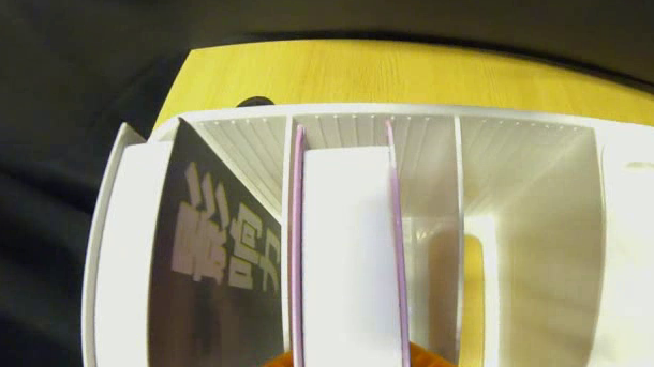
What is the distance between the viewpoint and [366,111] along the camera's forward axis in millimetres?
155

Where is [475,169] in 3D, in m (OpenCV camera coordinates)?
(0.096, -0.012, 0.207)

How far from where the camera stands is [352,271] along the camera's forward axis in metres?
0.10

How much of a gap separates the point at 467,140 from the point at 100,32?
0.43 metres

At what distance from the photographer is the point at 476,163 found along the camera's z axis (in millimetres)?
199

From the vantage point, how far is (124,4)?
0.29 meters

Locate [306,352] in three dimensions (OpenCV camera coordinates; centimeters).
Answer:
(-0.7, 5.7, 9.2)

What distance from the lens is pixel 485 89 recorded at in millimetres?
361

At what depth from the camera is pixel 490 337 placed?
0.832 ft

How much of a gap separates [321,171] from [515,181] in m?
0.17

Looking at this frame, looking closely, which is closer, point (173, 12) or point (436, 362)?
point (436, 362)

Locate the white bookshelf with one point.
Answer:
[639,270]

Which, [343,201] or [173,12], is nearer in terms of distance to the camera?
[343,201]

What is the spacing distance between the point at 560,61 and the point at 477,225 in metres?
0.28

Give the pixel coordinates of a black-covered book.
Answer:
(214, 270)

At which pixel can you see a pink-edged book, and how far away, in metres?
(352, 322), 0.094 metres

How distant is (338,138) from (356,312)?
4.37 inches

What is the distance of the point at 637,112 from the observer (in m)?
0.32

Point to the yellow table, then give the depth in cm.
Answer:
(422,71), 37.7 cm

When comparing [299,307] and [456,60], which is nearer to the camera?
[299,307]

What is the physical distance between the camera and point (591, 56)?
0.29 metres
